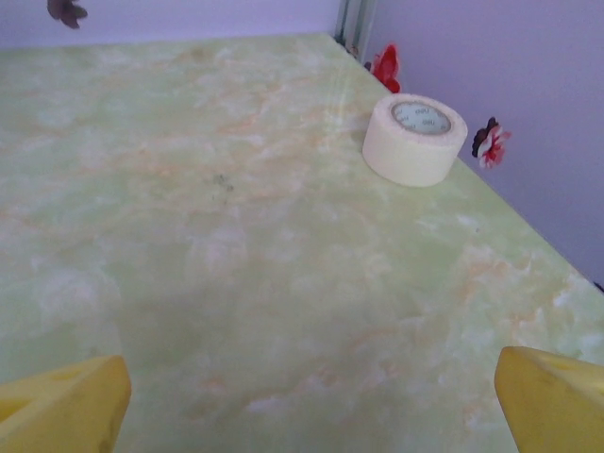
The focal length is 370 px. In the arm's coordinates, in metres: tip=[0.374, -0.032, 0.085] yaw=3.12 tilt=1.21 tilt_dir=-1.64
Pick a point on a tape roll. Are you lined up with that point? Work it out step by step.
Tape roll: pixel (416, 136)
Going straight down, the gripper lands at: (291, 446)
Error right in the picture ≈ 0.076 m
Error up in the picture ≈ 0.172 m
Picture right, in the arm's axes = (cos(yaw), sin(yaw)) = (cos(3.12), sin(3.12)) = (-1.000, 0.022)
Picture up, in the arm's axes = (-sin(yaw), cos(yaw)) = (-0.022, -1.000)
Move = error right · picture right + error up · picture up = 0.076 · (-1.000, 0.022) + 0.172 · (-0.022, -1.000) = (-0.080, -0.170) m
New position = tip + move = (0.374, -0.032) + (-0.080, -0.170) = (0.294, -0.202) m
Length of the move = √((-0.080)² + (-0.170)²) = 0.188 m
Lined up (within 0.02 m)? 0.188 ≥ 0.02, so no
